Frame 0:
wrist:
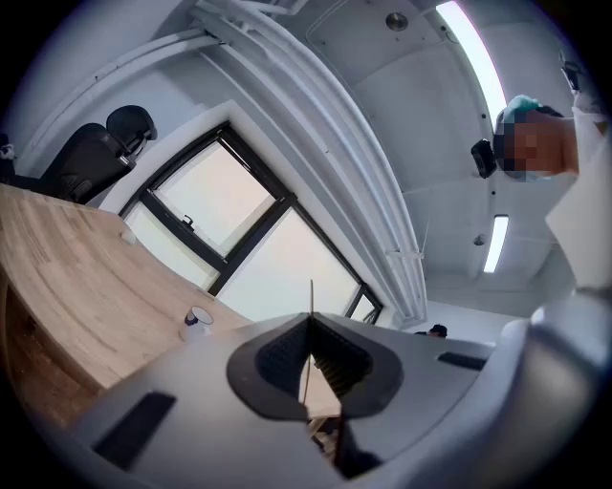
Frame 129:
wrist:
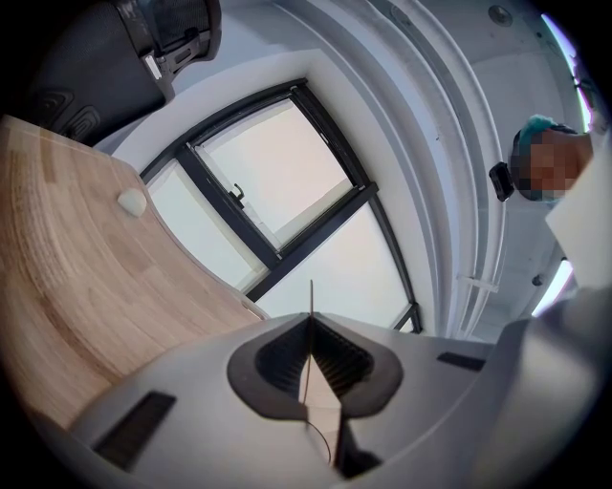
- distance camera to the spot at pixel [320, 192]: 34.7 inches
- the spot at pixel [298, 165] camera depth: 31.5 inches
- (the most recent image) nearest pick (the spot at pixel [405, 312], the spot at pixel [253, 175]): the spot at pixel [253, 175]
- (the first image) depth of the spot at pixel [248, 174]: 43.7 inches
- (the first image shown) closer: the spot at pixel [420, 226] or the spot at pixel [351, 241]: the spot at pixel [351, 241]
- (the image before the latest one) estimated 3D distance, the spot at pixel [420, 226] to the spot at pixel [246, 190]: 102.4 inches
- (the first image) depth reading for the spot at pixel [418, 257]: 47.8 inches
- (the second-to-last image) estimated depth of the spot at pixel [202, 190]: 36.3 inches
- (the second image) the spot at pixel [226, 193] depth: 25.8 inches
